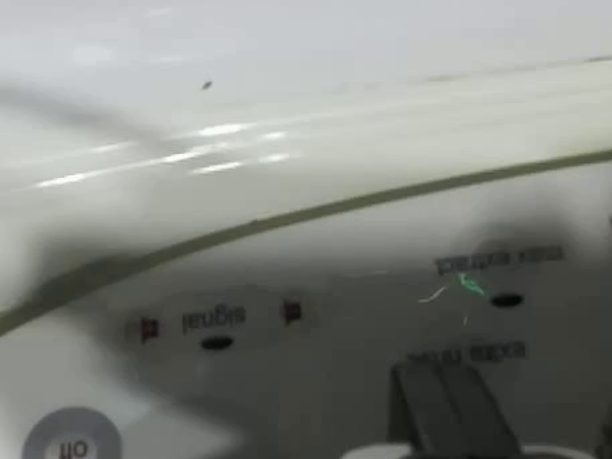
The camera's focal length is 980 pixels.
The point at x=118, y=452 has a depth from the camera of 17.4 centimeters.
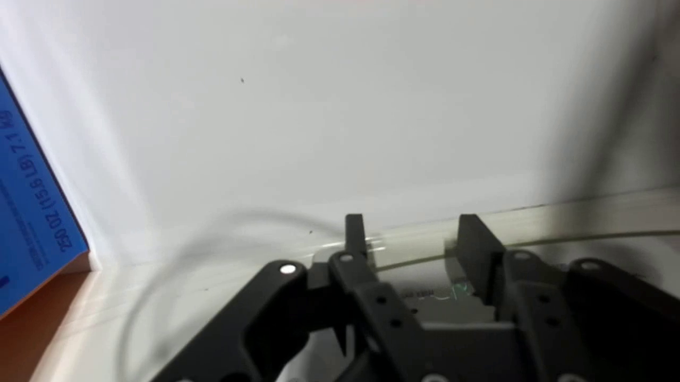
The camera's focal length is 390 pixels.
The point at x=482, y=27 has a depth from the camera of 20.1 centimeters.
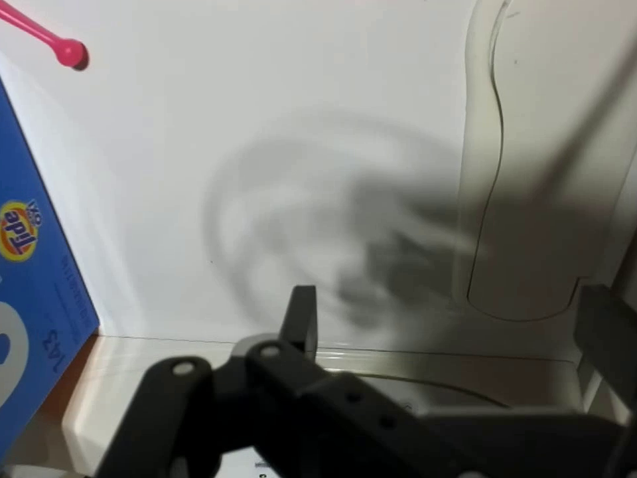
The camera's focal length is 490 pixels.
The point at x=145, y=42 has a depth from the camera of 34.8 centimeters.
